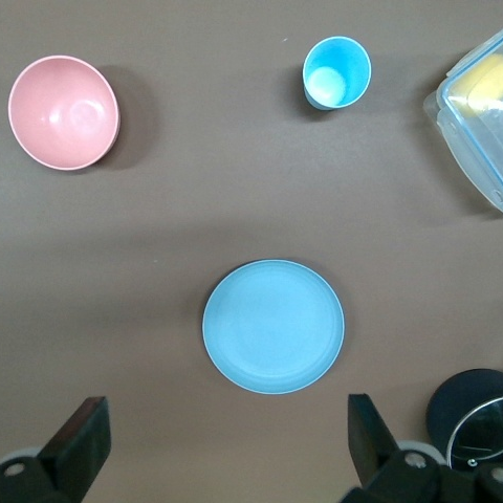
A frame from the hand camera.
Operator: What is the forward (approach-axis) distance from the jaw tips to the blue plate at (274,314)?
Robot: 41.7 centimetres
Operator: Does reaching the blue plate at (274,314) mean moving the hand left or right?
Robot: Right
